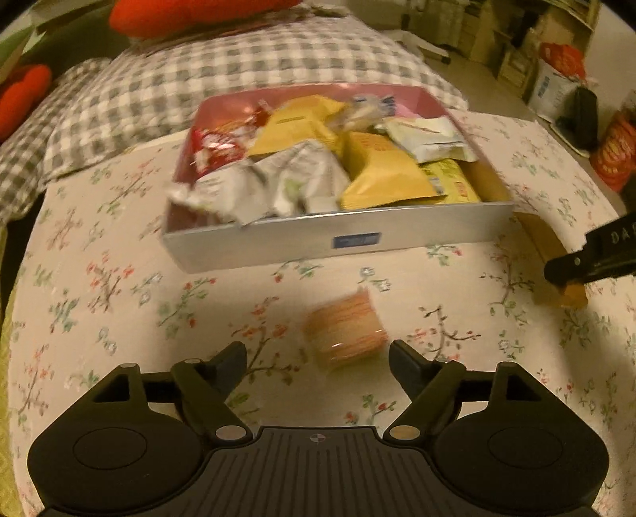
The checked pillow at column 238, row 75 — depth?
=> Around 27.4 centimetres.
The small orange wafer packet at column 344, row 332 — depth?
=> Around 16.8 centimetres.
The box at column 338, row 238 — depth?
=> Around 19.1 centimetres.
